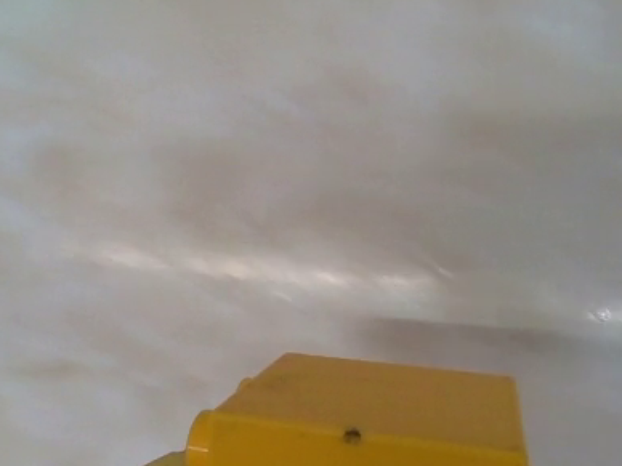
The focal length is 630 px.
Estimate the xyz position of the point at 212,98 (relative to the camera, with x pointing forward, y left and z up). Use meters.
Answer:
(0.164, 0.025, 0.034)

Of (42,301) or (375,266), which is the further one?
(42,301)

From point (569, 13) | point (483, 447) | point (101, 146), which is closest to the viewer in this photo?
point (483, 447)

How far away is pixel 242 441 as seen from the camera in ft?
0.24

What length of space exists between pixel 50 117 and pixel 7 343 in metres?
0.06

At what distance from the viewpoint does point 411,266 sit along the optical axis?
0.491 ft

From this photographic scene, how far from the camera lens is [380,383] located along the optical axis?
89 mm

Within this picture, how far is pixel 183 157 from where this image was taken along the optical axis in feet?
0.54

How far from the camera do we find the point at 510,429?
0.239 ft

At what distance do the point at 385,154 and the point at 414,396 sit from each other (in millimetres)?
80

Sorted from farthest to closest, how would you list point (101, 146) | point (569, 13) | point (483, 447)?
point (101, 146) > point (569, 13) > point (483, 447)

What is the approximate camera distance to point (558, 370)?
0.14m

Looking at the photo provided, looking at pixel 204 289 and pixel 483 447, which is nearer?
pixel 483 447

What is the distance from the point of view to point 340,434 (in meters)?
0.07

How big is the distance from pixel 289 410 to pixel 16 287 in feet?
0.42

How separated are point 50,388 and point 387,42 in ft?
0.42

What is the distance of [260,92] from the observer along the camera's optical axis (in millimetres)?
161

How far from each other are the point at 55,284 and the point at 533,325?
4.92 inches

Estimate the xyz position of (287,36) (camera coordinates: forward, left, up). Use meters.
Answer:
(0.160, 0.006, 0.049)

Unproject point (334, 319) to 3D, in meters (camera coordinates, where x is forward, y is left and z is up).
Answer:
(0.154, -0.006, -0.021)

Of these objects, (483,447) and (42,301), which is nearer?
(483,447)

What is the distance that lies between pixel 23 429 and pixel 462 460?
0.15 meters

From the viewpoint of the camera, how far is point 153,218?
16.7 cm
